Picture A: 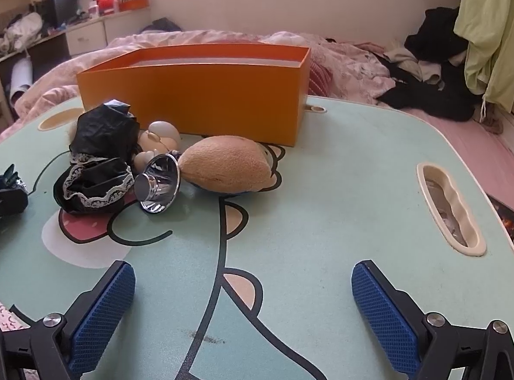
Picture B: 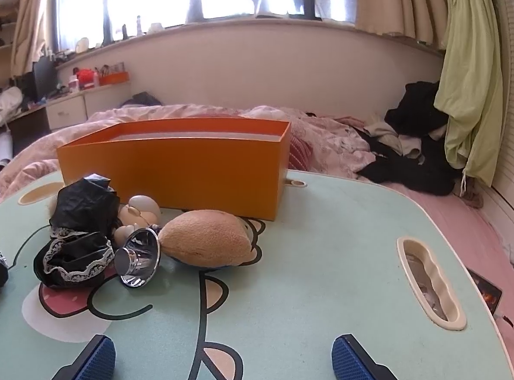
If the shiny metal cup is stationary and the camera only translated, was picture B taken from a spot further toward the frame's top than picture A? Yes
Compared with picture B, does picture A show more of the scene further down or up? Down
